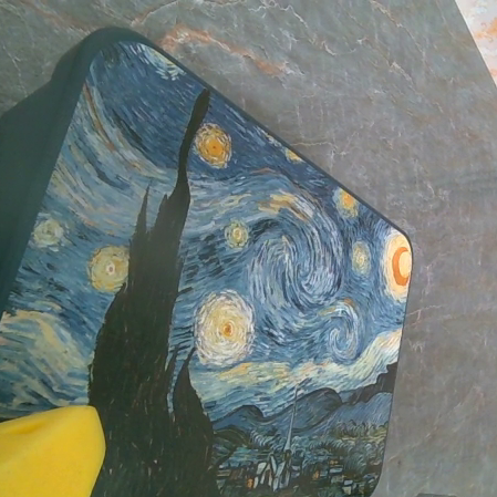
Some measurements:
Figure out the distance from the fingertips to the starry night box near 171,276.
A: 10.8cm
B: 20.7cm
C: 39.8cm
D: 5.6cm

D

